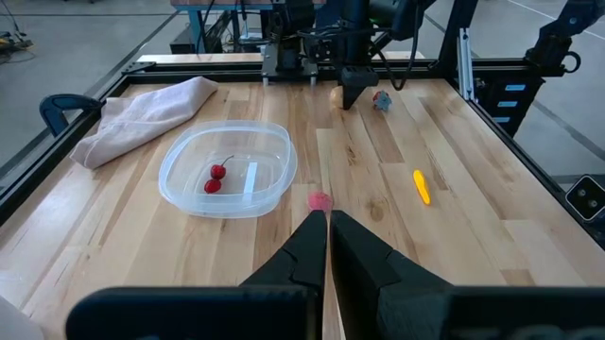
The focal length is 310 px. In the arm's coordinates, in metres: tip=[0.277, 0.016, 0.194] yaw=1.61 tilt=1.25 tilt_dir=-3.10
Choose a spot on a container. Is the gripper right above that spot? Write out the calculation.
Container: at (252, 141)
Where the gripper would land: below the picture
Error right in the picture ≈ -0.102 m
Error up in the picture ≈ 0.365 m
Picture right, in the arm's axes = (cos(yaw), sin(yaw)) = (cos(1.61), sin(1.61)) = (-0.039, 0.999)
Picture up, in the arm's axes = (-sin(yaw), cos(yaw)) = (-0.999, -0.039)
Move = error right × picture right + error up × picture up = -0.102 × (-0.039, 0.999) + 0.365 × (-0.999, -0.039) = (-0.361, -0.116) m
Goal = tip + move = (0.277, 0.016) + (-0.361, -0.116) = (-0.084, -0.100) m
Length of the move = √((-0.361)² + (-0.116)²) = 0.379 m
Lined up (within 0.02 m)? 0.379 ≥ 0.02, so no
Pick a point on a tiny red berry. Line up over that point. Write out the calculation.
Tiny red berry: at (213, 184)
Where the gripper would land: below the picture
Error right in the picture ≈ -0.140 m
Error up in the picture ≈ 0.248 m
Picture right, in the arm's axes = (cos(yaw), sin(yaw)) = (cos(1.61), sin(1.61)) = (-0.039, 0.999)
Picture up, in the arm's axes = (-sin(yaw), cos(yaw)) = (-0.999, -0.039)
Move = error right × picture right + error up × picture up = -0.140 × (-0.039, 0.999) + 0.248 × (-0.999, -0.039) = (-0.242, -0.150) m
Goal = tip + move = (0.277, 0.016) + (-0.242, -0.150) = (0.035, -0.134) m
Length of the move = √((-0.242)² + (-0.150)²) = 0.285 m
Lined up before moving (within 0.02 m)? 0.285 ≥ 0.02, so no
